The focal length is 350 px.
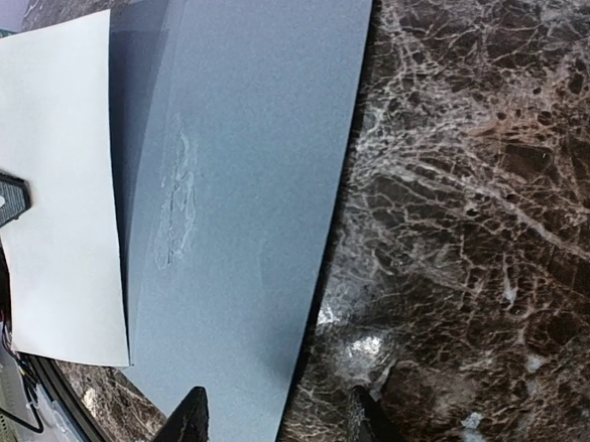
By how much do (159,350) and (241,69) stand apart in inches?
5.14

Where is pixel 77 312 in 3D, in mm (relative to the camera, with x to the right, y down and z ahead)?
(-125, 53, 167)

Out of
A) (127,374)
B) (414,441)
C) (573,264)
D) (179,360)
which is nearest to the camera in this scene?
(573,264)

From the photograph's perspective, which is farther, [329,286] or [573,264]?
[329,286]

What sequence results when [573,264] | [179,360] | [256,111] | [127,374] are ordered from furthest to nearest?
[127,374], [179,360], [256,111], [573,264]

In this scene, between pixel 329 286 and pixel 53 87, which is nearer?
pixel 329 286

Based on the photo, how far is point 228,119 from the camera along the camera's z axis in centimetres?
12.3

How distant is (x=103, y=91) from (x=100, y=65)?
0.013 m

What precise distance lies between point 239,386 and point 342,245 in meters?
0.071

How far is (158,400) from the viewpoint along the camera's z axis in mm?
153

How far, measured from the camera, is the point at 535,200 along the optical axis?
73 millimetres

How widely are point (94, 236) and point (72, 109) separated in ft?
0.221

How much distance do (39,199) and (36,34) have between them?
89 mm

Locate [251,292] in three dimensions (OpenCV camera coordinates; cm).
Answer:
(-1.5, 2.5, 11.9)

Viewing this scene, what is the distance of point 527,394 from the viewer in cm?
7.2

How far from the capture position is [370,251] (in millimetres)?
97

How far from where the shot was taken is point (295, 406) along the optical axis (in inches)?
4.36

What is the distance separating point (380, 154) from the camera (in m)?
0.094

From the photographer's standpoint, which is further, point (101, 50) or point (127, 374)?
point (127, 374)

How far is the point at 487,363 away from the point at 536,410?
0.071ft

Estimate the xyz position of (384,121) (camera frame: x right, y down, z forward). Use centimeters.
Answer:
(2.6, -2.8, 9.3)

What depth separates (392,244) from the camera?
93mm

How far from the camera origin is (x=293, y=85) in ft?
0.355
